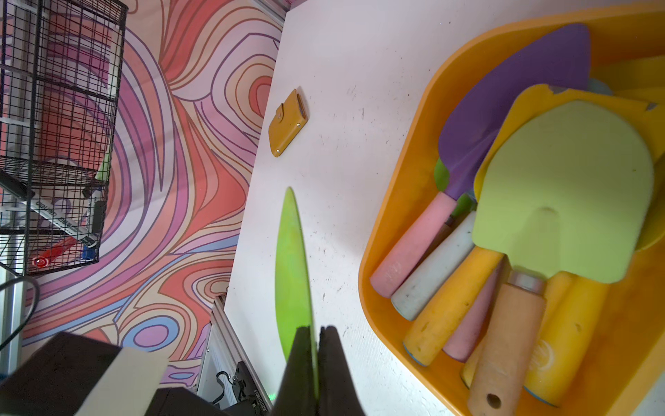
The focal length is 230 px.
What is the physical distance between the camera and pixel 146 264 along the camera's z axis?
550mm

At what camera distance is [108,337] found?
540 millimetres

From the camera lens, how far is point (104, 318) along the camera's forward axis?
527 millimetres

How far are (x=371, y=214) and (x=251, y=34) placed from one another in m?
0.52

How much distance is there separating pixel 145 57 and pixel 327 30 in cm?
35.8

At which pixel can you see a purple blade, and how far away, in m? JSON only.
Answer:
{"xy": [508, 83], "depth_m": 0.164}

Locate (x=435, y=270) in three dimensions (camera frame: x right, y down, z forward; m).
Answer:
(0.097, 0.049, 0.196)

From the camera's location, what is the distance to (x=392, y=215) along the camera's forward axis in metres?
0.23

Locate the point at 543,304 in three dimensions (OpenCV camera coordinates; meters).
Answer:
(0.136, 0.055, 0.142)

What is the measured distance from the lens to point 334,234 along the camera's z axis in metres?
0.36

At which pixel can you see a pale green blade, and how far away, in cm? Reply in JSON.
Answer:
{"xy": [569, 187], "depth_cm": 14.3}

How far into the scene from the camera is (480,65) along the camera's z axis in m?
0.19

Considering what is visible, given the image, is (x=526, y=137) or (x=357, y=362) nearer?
(x=526, y=137)

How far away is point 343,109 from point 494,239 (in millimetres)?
280

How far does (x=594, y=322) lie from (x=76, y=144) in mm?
680

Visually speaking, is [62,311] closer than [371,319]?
No

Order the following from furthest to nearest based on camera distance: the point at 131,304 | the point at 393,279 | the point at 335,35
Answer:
the point at 131,304, the point at 335,35, the point at 393,279

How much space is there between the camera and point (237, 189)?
0.64 metres

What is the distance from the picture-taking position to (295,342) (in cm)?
8.2
